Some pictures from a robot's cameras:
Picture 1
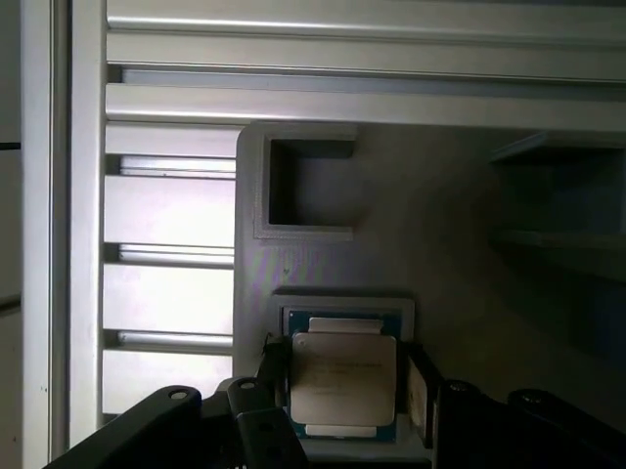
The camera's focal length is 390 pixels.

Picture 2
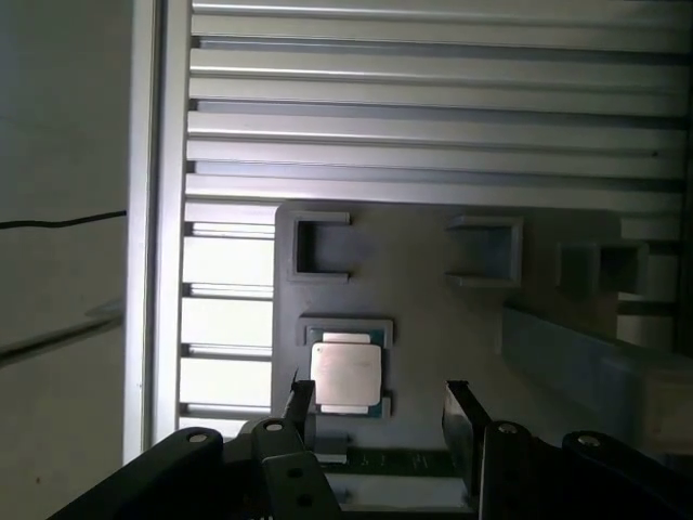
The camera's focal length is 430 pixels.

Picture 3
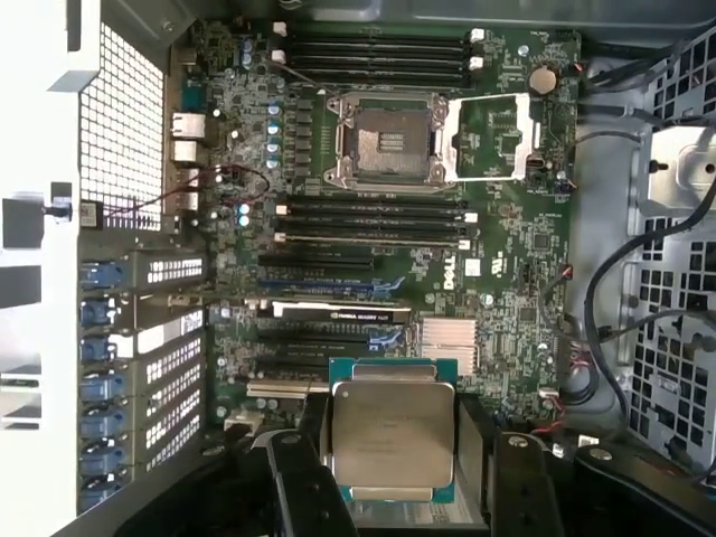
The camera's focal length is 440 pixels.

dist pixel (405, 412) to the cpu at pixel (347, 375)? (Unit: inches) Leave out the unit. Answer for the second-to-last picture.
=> 1.9
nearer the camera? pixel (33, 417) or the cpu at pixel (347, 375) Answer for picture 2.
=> cpu at pixel (347, 375)
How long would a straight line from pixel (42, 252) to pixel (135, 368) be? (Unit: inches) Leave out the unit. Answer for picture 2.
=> 42.3
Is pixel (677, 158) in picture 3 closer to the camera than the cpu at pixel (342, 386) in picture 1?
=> no
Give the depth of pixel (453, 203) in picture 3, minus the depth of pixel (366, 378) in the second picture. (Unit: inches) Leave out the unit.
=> 3.5
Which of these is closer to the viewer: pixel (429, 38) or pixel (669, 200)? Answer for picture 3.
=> pixel (669, 200)
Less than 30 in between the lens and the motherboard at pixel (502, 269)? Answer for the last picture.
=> yes
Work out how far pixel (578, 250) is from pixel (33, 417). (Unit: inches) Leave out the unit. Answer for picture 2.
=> 54.2
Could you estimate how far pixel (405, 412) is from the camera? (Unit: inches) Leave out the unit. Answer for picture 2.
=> 10.7
